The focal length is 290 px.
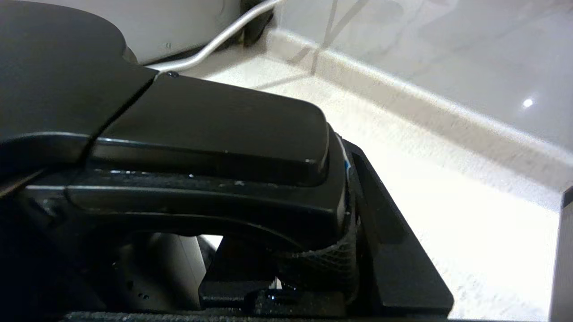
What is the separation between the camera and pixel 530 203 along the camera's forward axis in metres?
0.336

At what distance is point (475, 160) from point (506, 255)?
0.473 feet

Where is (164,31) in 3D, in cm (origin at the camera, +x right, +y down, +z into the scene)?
(-17.3, -18.4, 39.7)

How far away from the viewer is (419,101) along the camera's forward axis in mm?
416

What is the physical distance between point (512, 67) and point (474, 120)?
74 mm

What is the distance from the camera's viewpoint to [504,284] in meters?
0.261

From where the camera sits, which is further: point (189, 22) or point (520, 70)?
point (189, 22)

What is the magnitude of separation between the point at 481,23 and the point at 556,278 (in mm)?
283

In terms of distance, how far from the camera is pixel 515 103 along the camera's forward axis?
14.02 inches

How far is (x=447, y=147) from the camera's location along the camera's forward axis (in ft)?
1.311

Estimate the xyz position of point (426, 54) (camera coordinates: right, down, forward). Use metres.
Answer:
(0.189, -0.150, 0.391)

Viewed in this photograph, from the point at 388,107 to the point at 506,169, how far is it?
0.585ft

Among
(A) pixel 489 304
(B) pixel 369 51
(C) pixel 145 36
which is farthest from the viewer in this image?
(B) pixel 369 51

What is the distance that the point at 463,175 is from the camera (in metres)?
0.362

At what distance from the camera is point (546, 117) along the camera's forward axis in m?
0.343

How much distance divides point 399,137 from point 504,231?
0.167 meters

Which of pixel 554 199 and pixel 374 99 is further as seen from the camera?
pixel 374 99

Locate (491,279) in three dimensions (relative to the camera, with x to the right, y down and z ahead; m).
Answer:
(0.186, 0.106, 0.263)

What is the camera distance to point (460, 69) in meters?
0.375

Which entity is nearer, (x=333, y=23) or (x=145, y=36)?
(x=145, y=36)

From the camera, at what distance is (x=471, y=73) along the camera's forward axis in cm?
36.9

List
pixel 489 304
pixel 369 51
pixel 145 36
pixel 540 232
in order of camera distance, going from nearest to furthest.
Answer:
pixel 489 304
pixel 540 232
pixel 145 36
pixel 369 51

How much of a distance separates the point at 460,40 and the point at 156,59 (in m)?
0.409
